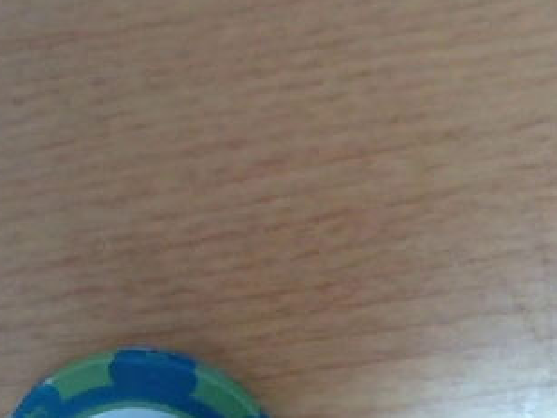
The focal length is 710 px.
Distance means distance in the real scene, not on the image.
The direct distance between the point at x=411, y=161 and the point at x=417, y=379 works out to 2.8 cm.
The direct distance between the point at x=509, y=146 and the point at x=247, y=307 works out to 3.6 cm.
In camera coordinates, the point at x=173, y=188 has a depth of 8.4 cm.
